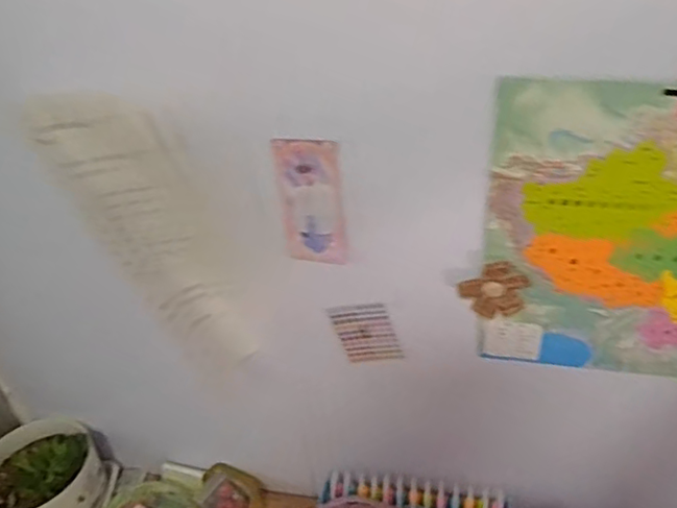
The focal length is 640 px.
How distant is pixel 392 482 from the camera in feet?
2.564

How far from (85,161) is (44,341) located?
1.387 feet

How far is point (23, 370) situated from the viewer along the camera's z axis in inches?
35.14

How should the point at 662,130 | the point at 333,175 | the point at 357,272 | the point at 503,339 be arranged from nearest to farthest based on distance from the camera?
the point at 662,130 → the point at 333,175 → the point at 503,339 → the point at 357,272

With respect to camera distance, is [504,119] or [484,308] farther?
[484,308]

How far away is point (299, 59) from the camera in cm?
76.9

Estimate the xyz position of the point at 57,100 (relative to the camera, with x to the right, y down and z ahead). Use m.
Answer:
(-0.239, -0.131, 0.577)

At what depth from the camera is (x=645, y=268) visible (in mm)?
507

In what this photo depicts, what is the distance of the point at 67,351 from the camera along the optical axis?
0.925m

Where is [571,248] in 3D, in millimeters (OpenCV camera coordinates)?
(191, -4, 516)

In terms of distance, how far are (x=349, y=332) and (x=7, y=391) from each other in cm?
50.6

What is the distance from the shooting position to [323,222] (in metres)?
0.571

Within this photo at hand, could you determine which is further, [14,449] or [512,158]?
[14,449]

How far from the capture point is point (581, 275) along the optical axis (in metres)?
0.529

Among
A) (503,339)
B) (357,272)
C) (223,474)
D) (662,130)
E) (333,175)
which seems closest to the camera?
(662,130)

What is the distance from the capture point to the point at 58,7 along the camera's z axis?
0.777 metres

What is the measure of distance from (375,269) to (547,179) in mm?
317

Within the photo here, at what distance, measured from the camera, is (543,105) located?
0.455m

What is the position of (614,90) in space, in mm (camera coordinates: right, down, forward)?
(192, -114, 437)

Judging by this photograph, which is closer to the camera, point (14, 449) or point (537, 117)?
point (537, 117)

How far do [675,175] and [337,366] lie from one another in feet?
1.381

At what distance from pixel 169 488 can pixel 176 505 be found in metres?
0.025

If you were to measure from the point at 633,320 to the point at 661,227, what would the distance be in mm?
101
